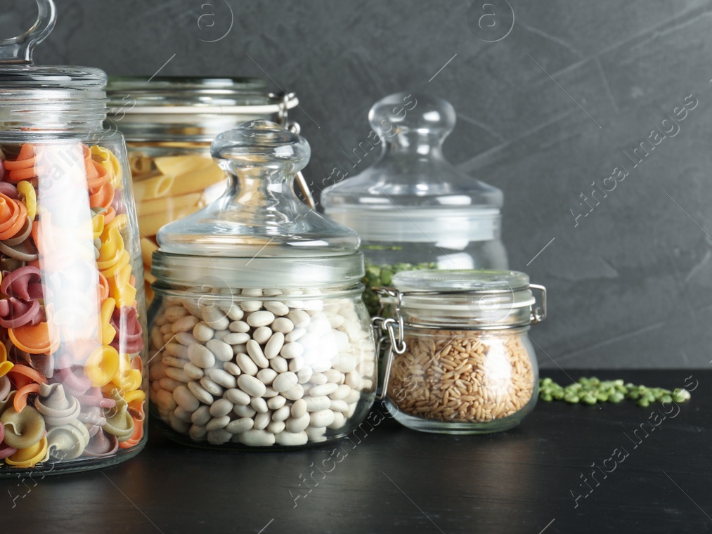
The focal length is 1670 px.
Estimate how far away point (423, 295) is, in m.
0.890
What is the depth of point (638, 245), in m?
1.110
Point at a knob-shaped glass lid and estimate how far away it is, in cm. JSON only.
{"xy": [259, 204], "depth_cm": 87.2}
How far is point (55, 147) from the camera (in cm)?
80.4
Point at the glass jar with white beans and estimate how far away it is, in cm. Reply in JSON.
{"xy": [258, 309], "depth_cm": 84.0}
